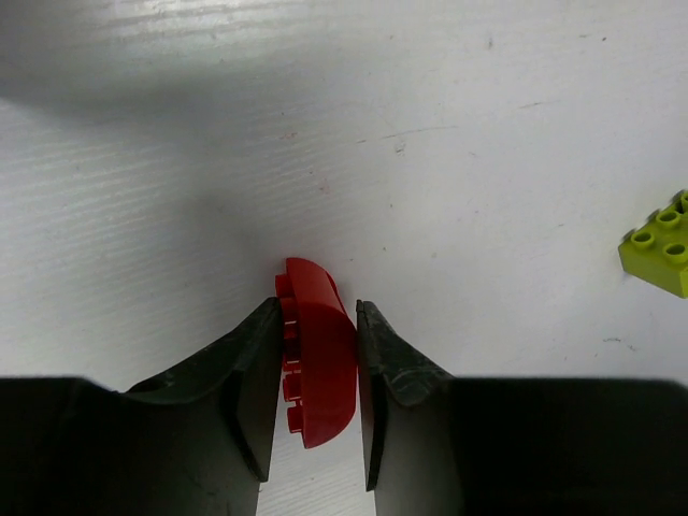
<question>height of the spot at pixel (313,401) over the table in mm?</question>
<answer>33</answer>
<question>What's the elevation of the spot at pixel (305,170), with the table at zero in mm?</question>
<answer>0</answer>
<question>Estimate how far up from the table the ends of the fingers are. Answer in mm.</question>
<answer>17</answer>
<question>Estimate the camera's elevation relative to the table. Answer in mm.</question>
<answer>139</answer>
